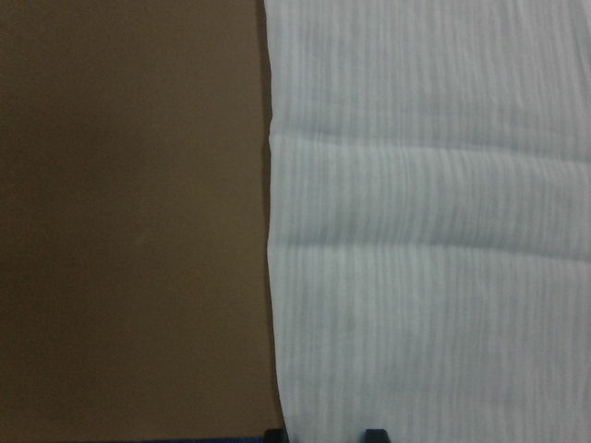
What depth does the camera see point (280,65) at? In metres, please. 0.172 metres.
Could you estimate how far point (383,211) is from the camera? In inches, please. 6.5 inches.
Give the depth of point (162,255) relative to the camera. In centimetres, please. 15.7 centimetres.
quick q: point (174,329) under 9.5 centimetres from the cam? Nope.
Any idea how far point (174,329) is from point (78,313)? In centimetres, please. 3.4 centimetres.
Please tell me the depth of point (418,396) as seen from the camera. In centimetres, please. 15.8 centimetres.
